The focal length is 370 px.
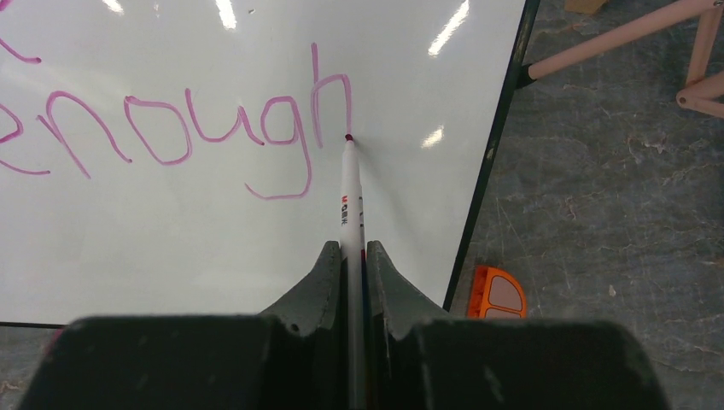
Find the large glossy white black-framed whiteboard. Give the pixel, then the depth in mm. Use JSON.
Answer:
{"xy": [171, 231], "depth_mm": 236}

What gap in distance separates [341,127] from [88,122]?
0.434ft

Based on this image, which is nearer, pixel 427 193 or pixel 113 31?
pixel 113 31

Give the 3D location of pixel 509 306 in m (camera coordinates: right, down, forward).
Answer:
(0.124, 0.083, 0.307)

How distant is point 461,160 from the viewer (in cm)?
19.2

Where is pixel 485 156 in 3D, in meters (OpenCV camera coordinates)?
(0.065, -0.026, 0.190)

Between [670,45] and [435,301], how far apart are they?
0.363m

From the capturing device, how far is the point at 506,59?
0.160 m

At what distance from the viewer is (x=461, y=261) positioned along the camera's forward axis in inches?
9.49

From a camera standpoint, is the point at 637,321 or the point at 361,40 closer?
the point at 361,40

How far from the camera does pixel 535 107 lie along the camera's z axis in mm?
362

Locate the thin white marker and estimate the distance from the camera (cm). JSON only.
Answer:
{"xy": [351, 189], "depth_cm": 15.6}

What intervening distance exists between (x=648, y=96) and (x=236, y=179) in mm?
401

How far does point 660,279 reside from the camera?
343mm

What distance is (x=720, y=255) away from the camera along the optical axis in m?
0.346

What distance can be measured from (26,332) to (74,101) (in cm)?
27.5

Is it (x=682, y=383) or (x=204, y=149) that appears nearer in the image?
(x=204, y=149)

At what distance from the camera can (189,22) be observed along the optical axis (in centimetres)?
15.7

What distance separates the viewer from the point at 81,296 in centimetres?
28.5
